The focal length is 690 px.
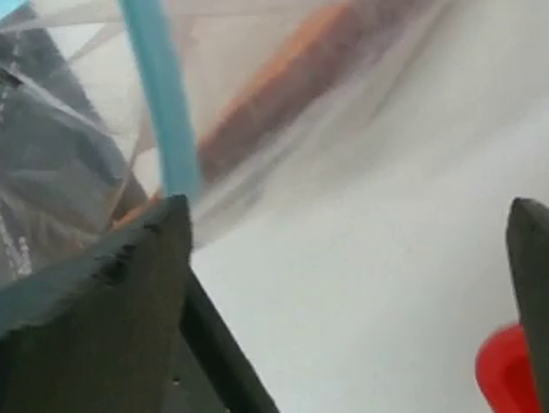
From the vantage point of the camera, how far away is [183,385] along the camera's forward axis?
553mm

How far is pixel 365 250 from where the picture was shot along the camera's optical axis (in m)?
0.432

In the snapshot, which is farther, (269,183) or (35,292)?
(269,183)

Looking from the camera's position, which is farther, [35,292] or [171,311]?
[171,311]

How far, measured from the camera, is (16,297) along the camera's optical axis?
0.098 meters

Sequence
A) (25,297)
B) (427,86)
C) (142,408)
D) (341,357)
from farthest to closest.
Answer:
(341,357)
(427,86)
(142,408)
(25,297)

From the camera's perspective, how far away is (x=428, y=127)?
1.268 ft

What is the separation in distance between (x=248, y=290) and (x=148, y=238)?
37.7 centimetres

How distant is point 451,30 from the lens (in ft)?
1.198

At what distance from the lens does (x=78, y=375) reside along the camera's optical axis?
96 mm

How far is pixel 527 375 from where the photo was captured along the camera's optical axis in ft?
1.030

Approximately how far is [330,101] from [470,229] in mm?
116

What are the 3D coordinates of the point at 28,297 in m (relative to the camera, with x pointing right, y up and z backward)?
(-0.032, -0.012, -0.097)

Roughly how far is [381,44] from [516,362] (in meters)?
0.192

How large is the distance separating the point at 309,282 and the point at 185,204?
32.3cm

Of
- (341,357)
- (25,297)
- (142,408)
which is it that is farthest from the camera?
(341,357)

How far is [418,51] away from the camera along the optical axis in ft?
1.246

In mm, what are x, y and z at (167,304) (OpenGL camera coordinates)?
(-20, -18, -137)

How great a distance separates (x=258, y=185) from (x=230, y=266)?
0.067 m

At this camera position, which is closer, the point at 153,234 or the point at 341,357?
the point at 153,234

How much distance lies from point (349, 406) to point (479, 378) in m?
0.164

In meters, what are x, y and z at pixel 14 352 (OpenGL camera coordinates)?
(-0.028, -0.015, -0.079)

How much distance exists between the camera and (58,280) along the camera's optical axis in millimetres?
103
